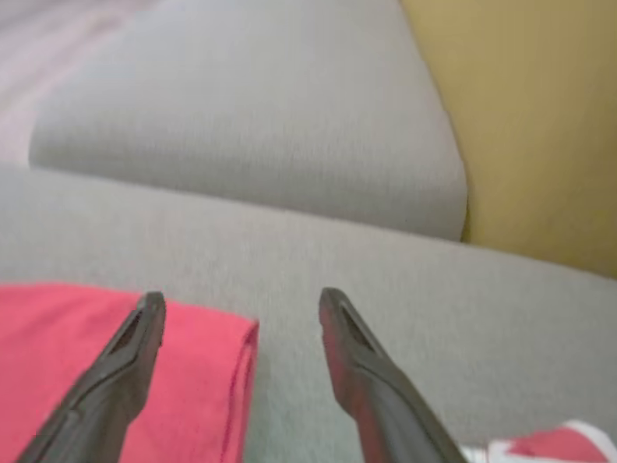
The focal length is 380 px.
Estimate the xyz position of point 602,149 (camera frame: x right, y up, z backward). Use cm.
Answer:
(24.9, 6.9, -37.9)

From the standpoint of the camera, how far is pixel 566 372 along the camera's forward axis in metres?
0.25

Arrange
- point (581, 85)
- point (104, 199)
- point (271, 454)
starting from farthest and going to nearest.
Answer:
point (581, 85) → point (104, 199) → point (271, 454)

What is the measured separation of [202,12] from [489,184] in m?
0.55

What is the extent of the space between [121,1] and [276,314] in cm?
223.9

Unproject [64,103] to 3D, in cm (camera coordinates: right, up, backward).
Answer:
(-29.9, 16.1, -44.3)

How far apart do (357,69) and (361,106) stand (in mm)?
110

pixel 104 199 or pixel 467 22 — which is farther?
pixel 467 22

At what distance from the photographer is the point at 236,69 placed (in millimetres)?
526

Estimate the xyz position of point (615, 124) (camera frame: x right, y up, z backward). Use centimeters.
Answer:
(25.1, 8.7, -36.8)

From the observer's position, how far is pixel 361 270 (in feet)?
0.93

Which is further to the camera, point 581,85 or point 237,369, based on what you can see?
point 581,85

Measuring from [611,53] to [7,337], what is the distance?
0.49 meters

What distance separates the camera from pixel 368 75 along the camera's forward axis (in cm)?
59.3

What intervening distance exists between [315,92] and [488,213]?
25.4 cm

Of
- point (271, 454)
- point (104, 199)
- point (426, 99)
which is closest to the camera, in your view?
point (271, 454)

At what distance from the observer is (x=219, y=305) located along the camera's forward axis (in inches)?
8.79

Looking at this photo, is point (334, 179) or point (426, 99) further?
point (426, 99)

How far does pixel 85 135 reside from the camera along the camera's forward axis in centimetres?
41.9

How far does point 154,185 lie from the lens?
1.407 feet

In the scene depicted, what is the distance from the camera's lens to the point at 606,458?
15.6cm

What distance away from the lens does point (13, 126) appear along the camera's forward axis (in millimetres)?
967

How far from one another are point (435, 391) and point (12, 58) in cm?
170.4
